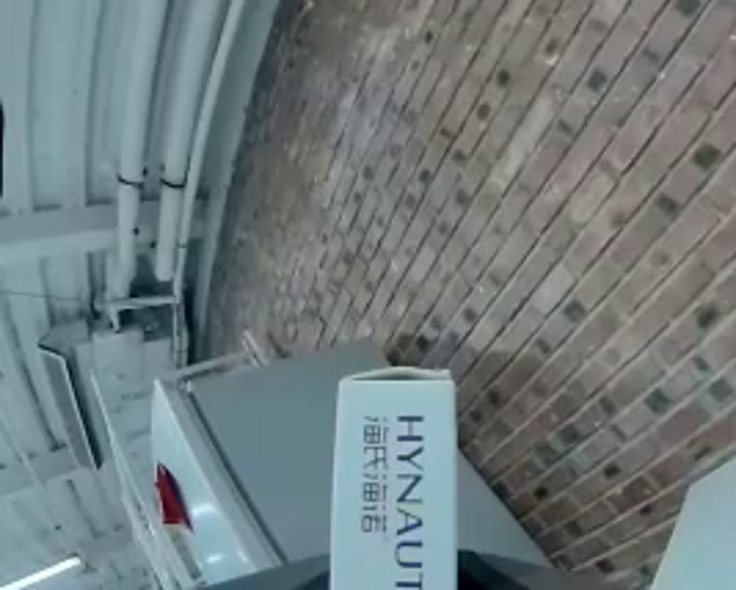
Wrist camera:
When you look at this photo, can you tell me which of the two, the surface at [177, 362] or the surface at [403, 119], is positioned farther away from the camera that took it? Answer in a sentence.
Answer: Of the surface at [177, 362] and the surface at [403, 119], the one sitting further away is the surface at [177, 362].
Which of these is closer to the viewer: the surface at [73, 310] or the surface at [690, 337]? Answer in a sentence.
Answer: The surface at [73, 310] and the surface at [690, 337] differ in depth, and the closer of them is the surface at [690, 337].
Give the depth of the surface at [332, 183] relative to the camera. Answer in a sentence.
Answer: Looking through the camera, the surface at [332, 183] is about 1.25m away.
quick check: the surface at [483, 362] or the surface at [139, 89] closer to cam? Answer in a sentence.
Answer: Comparing the surface at [483, 362] with the surface at [139, 89], the nearer to the camera is the surface at [483, 362].
Distance of the surface at [139, 89] relative to the surface at [403, 119]? Answer in a sentence.
Answer: The surface at [139, 89] lies at a distance from the surface at [403, 119] of about 0.92m.
Find the real distance, not the image one, between the surface at [73, 310] and the surface at [177, 362]. Answer in a sentence.
Answer: The distance separating the surface at [73, 310] and the surface at [177, 362] is roughly 0.65m.
